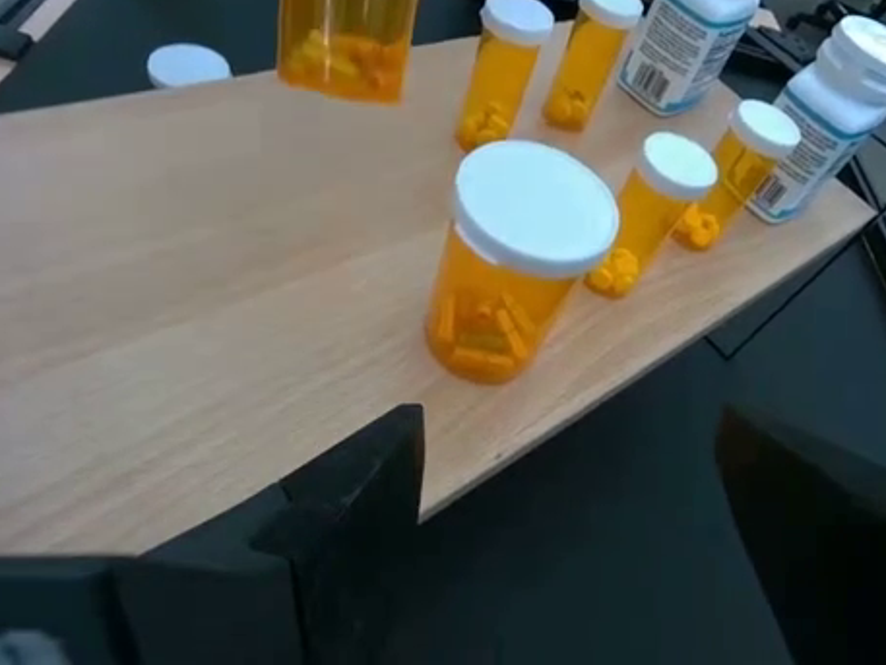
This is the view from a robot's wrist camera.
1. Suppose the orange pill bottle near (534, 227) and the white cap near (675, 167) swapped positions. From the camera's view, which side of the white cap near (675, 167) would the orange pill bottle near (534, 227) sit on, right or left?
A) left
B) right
B) right
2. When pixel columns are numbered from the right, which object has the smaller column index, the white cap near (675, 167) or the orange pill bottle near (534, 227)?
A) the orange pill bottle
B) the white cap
B) the white cap
